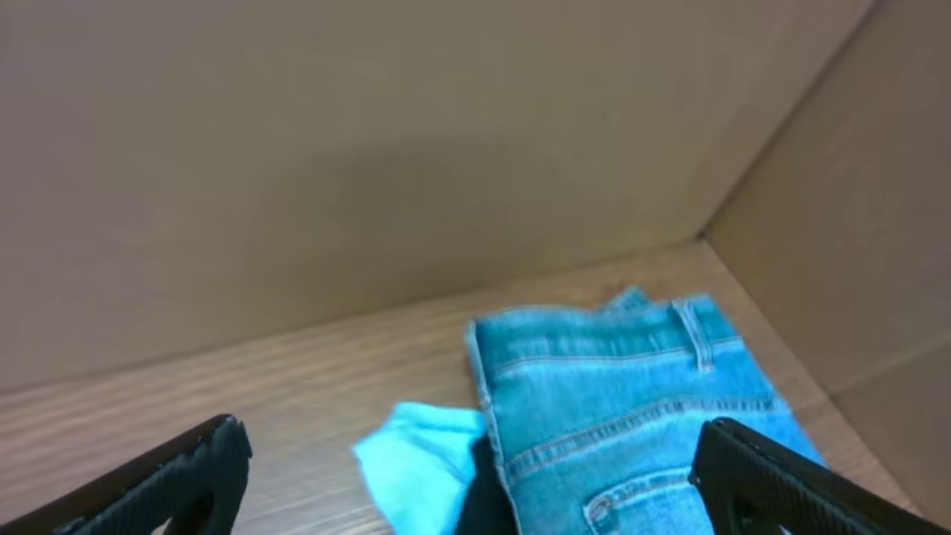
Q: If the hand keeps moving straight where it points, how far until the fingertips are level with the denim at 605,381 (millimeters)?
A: around 164 millimeters
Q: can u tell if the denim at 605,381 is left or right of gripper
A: right
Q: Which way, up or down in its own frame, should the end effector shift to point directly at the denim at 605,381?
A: down
